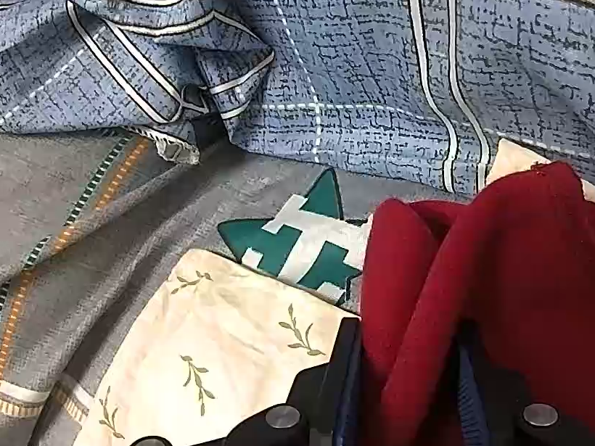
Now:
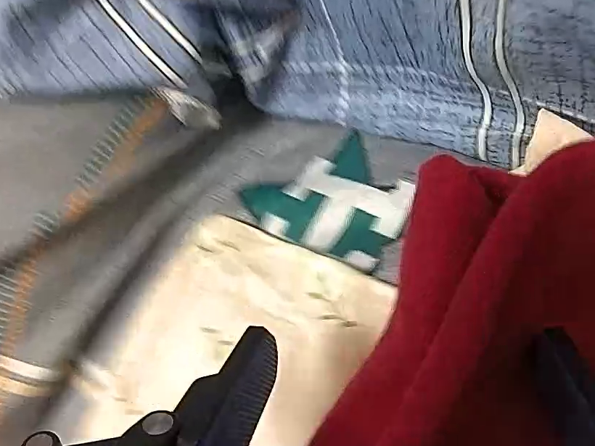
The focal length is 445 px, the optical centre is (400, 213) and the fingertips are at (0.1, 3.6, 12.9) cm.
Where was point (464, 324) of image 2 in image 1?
[420, 349]
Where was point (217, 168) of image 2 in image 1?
[197, 204]
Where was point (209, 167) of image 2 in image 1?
[190, 204]
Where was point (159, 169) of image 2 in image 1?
[142, 203]
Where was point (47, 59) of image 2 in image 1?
[39, 97]
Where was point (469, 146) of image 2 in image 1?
[436, 178]
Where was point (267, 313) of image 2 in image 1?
[238, 341]
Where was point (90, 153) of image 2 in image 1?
[77, 187]
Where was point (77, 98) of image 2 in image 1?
[66, 134]
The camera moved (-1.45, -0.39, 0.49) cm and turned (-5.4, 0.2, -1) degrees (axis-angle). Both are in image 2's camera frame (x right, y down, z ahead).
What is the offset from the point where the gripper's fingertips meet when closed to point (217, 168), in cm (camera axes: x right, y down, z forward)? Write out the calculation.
Same point in image 1: (197, 204)
Lens distortion: too large to triangulate
Depth ≈ 21.4 cm
Right of the camera ≈ -9.4 cm
Down from the camera ≈ -2.3 cm
From the fingertips = (right, down, depth) − fingertips = (-9.4, -2.3, 21.4) − (0.1, 3.6, 12.9) = (-9.5, -5.9, 8.5) cm
Would the fingertips close on that exact spot? no
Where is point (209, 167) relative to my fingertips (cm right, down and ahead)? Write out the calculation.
Same point in image 1: (190, 204)
Lens distortion: too large to triangulate
Depth ≈ 21.3 cm
Right of the camera ≈ -9.9 cm
Down from the camera ≈ -2.3 cm
From the fingertips = (right, down, depth) − fingertips = (-9.9, -2.3, 21.3) − (0.1, 3.6, 12.9) = (-10.0, -5.9, 8.4) cm
Would the fingertips close on that exact spot? no
